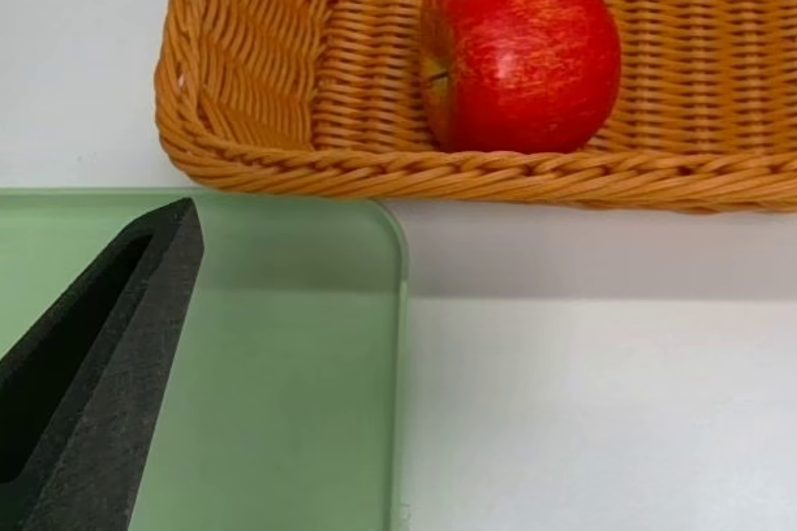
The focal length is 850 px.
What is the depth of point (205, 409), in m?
0.34
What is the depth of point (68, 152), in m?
0.39
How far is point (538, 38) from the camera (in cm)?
29.8
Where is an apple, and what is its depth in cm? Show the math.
Location: (520, 54)
Edge pixels: (419, 57), (620, 57)
Span in the image = 620 − 419 = 201 px
Physical span ≈ 7.6 cm
Depth = focal length × physical span / span in the image = 850 × 7.6 / 201 = 32.1 cm
